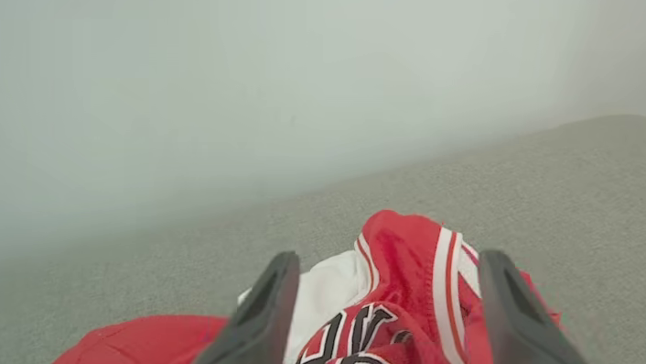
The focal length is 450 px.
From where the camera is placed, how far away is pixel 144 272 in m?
0.351

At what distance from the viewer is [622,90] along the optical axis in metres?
0.736

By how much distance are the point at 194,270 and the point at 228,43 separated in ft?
0.822

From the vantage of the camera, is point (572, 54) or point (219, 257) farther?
point (572, 54)

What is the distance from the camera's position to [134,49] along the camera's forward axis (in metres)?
0.465

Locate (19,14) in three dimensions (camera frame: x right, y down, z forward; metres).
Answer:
(-0.250, -0.137, 0.421)

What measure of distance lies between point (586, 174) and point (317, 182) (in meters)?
0.334

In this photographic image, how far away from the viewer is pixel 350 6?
0.515m

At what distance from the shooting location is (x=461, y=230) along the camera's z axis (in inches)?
14.34

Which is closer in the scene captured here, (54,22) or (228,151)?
(54,22)

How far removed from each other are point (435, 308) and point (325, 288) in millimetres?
71

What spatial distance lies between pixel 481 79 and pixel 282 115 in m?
0.285

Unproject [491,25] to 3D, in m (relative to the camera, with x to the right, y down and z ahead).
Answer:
(0.218, -0.202, 0.586)

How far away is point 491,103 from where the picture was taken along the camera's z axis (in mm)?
655

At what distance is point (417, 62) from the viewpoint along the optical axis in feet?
1.896

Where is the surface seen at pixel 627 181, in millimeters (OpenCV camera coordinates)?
(310, -4, 424)

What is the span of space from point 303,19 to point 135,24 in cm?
16.0

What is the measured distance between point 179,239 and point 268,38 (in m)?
0.237

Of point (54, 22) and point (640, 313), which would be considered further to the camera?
point (54, 22)

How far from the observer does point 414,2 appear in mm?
537

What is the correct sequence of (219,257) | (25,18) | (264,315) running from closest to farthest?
(264,315), (219,257), (25,18)

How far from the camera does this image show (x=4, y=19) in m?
0.420

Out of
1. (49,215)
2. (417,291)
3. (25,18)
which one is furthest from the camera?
(49,215)
